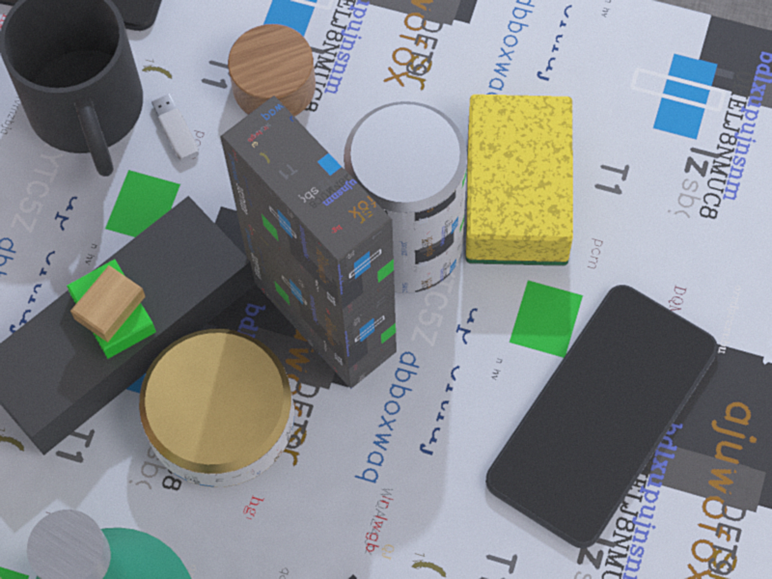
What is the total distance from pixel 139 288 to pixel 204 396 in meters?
0.070

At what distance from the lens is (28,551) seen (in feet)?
2.331

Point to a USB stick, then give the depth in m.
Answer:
(176, 128), 1.108 m

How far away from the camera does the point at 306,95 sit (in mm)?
1107

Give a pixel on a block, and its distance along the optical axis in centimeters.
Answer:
[70, 358], 102.4 centimeters

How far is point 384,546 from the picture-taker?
1.016m

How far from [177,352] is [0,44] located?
8.14 inches

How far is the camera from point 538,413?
3.397ft

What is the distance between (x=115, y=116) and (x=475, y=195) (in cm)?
22.1

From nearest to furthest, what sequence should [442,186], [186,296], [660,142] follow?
[442,186] → [186,296] → [660,142]

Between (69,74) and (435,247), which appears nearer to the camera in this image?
(435,247)

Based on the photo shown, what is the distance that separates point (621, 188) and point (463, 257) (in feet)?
0.345

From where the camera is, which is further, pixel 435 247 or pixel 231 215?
pixel 231 215

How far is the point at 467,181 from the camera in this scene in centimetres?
108.1

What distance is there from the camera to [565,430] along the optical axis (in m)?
1.031

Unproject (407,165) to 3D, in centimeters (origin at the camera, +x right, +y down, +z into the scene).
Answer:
(1.2, -6.6, 96.9)

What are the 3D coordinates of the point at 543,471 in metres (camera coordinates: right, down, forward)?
(0.088, 0.102, 1.023)

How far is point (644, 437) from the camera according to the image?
1.029 metres

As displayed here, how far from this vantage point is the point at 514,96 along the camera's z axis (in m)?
1.076
